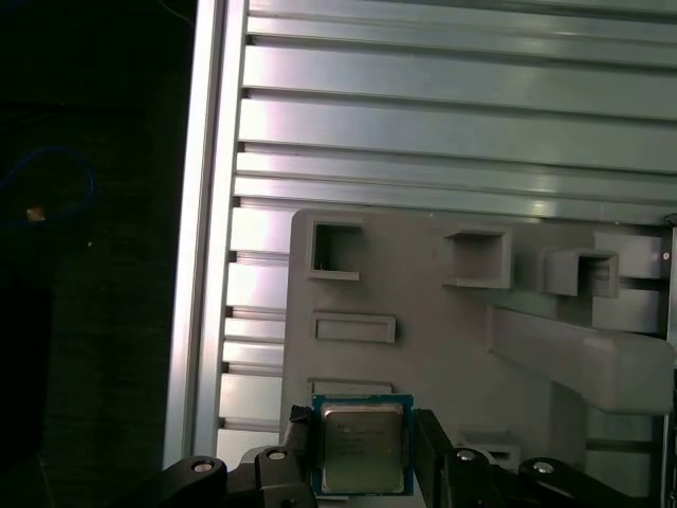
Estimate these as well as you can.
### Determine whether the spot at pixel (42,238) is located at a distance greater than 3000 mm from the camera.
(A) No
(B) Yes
(A)

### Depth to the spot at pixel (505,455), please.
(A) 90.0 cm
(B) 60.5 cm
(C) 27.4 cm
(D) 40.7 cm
(C)

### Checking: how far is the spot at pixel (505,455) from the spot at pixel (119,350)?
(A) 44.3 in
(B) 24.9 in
(A)

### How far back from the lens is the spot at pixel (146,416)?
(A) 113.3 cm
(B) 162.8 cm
(A)

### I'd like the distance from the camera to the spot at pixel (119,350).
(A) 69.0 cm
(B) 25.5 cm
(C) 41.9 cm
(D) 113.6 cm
(D)

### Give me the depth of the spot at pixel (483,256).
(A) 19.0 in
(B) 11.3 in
(B)

